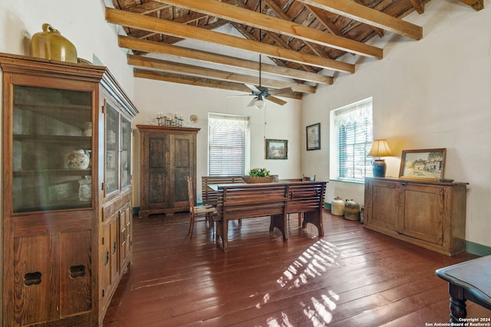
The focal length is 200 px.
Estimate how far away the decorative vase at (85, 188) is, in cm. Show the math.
Edges: (85, 175), (85, 201)
Real size ≈ 17.4 cm
Apparent size = 201 − 175 = 26 px
Distance = focal length × real size / apparent size = 200 × 17.4 / 26 = 133.8 cm
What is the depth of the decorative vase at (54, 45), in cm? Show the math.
Edges: (30, 50), (76, 50)
Real size ≈ 29.4 cm
Apparent size = 76 − 30 = 46 px
Distance = focal length × real size / apparent size = 200 × 29.4 / 46 = 127.8 cm
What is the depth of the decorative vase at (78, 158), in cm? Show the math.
Edges: (66, 159), (90, 159)
Real size ≈ 15.6 cm
Apparent size = 90 − 66 = 24 px
Distance = focal length × real size / apparent size = 200 × 15.6 / 24 = 130.0 cm
